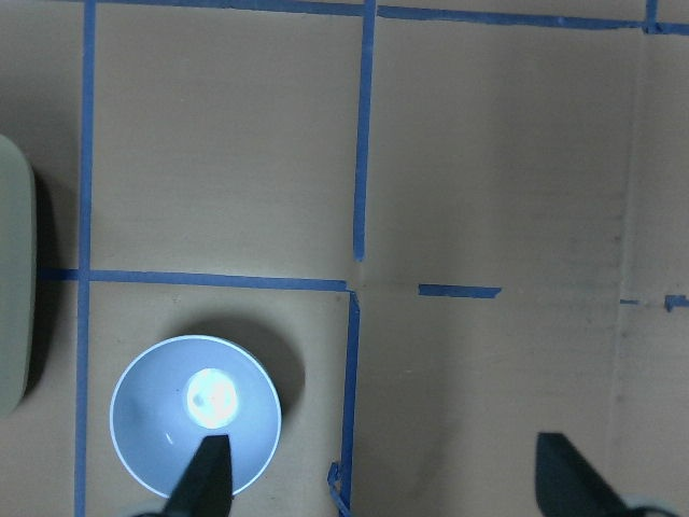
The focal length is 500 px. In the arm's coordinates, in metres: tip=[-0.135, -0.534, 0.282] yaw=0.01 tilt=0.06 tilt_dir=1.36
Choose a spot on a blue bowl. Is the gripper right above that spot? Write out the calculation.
Blue bowl: at (192, 388)
Spot straight below the gripper: (357, 308)
Error right in the image ~ -0.150 m
Error up in the image ~ -0.071 m
Image right, in the arm's axes = (cos(yaw), sin(yaw)) = (cos(0.01), sin(0.01)) = (1.000, 0.010)
Image up, in the arm's axes = (-sin(yaw), cos(yaw)) = (-0.010, 1.000)
Move = error right * image right + error up * image up = -0.150 * (1.000, 0.010) + (-0.071) * (-0.010, 1.000) = (-0.149, -0.072) m
Goal = tip + move = (-0.135, -0.534) + (-0.149, -0.072) = (-0.284, -0.606) m
Length of the move = sqrt((-0.149)**2 + (-0.072)**2) = 0.165 m
Lined up (within 0.02 m)? 0.165 >= 0.02, so no
